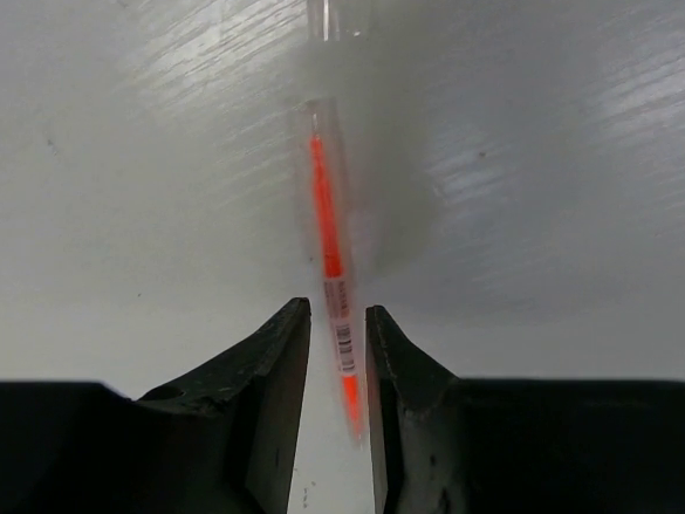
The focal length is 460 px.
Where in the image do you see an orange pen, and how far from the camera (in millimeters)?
[330,227], 153 millimeters

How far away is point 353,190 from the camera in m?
0.145

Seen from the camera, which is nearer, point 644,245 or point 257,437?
point 257,437

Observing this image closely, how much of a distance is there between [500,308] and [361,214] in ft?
0.210

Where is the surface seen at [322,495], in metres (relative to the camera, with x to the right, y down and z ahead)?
(-0.011, 0.132, 0.252)

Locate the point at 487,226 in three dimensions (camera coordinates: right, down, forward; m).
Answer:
(0.047, -0.010, 0.148)

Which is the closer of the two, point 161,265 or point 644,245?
point 644,245

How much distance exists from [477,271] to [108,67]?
130 millimetres

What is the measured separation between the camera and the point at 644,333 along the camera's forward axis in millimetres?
169

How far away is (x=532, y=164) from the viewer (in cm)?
13.5

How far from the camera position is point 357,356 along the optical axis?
0.187 meters

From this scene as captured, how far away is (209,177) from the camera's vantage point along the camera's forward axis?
146 millimetres

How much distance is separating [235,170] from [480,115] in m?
0.075

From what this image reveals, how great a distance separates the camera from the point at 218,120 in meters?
0.135

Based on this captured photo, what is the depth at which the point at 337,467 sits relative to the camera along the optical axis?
234 mm

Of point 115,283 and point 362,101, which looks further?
point 115,283

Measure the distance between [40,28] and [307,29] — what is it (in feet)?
0.237

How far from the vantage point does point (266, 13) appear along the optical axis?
0.388 ft
